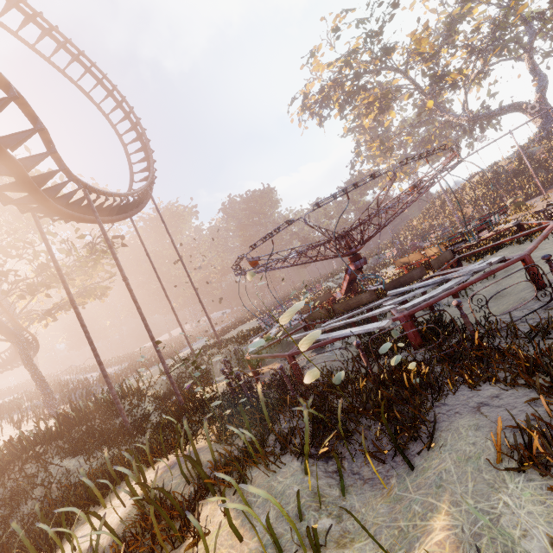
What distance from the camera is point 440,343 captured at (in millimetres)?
5746

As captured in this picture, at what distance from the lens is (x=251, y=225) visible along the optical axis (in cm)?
6994

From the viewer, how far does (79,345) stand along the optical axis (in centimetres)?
5638

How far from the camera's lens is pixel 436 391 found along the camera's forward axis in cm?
445

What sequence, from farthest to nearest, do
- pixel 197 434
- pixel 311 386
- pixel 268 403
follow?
pixel 197 434 > pixel 268 403 > pixel 311 386

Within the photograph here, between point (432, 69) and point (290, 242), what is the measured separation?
41260mm

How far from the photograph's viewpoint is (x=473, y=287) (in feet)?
30.0

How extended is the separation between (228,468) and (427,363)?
398 centimetres

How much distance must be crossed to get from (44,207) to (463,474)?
41.8 ft

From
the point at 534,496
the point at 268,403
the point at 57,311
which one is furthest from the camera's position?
the point at 57,311

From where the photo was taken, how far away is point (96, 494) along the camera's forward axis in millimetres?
6012

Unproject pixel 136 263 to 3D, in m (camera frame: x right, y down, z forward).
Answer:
(-30.44, -2.72, 59.94)

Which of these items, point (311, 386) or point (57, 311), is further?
point (57, 311)

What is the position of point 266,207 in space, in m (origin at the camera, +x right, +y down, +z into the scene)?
(-2.49, -17.19, 69.19)

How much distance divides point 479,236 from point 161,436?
973 cm

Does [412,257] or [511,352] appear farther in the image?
[412,257]

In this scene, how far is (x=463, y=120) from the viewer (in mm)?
32844

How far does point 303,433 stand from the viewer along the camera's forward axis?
16.9 feet

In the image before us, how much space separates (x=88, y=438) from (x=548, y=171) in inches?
1545

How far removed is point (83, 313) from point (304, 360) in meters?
63.5

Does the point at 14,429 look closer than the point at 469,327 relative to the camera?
No

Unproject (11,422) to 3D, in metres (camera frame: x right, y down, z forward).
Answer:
(-19.98, 11.05, 20.86)

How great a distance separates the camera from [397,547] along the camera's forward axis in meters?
2.62
